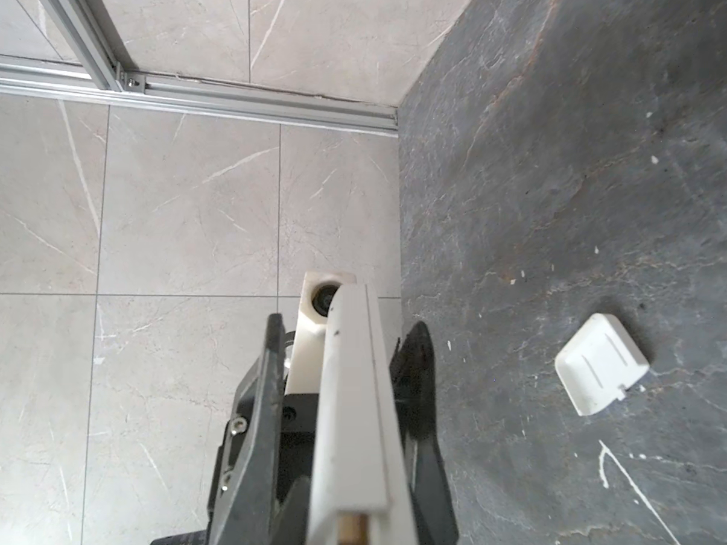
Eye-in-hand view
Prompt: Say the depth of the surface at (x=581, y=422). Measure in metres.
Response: about 0.268 m

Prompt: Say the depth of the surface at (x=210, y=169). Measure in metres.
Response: about 0.622 m

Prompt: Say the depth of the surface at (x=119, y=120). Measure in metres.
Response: about 0.594 m

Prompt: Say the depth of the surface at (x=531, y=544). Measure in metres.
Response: about 0.312 m

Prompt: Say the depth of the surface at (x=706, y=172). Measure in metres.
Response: about 0.196 m

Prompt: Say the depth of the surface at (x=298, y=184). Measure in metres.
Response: about 0.657 m

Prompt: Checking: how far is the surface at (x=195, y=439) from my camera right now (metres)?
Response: about 0.581 m

